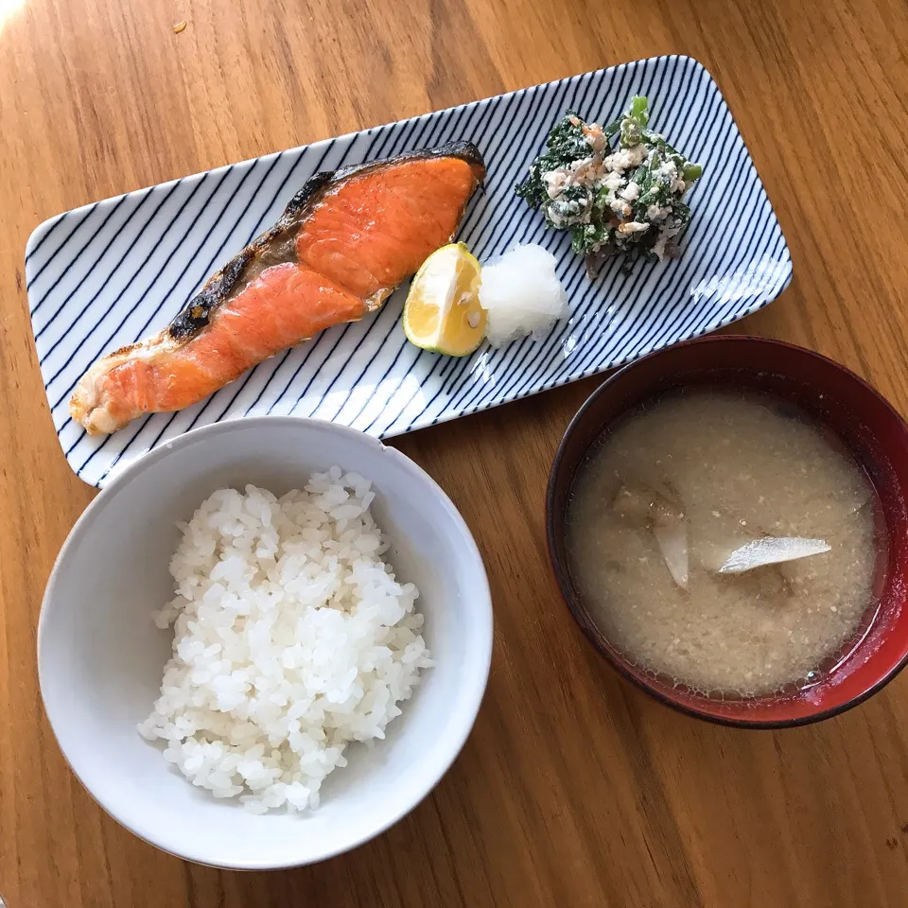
The z-distance from the camera to the lemon wedge is 0.353 metres.
The z-distance from the camera to the grilled salmon fillet is 0.365 metres.
The z-distance from the camera to the bowl rim @ 478,676 is 0.301 metres.
The z-distance from the camera to the white rectangular plate is 0.366 metres.
The z-distance from the camera to the grated daikon radish is 0.356 metres.
The z-distance from the camera to the surface at 462,305 is 0.356 metres.
The surface at 646,27 is at a depth of 0.382 metres.
As far as I can tell, the surface at 418,576 is 0.328 metres from the camera.
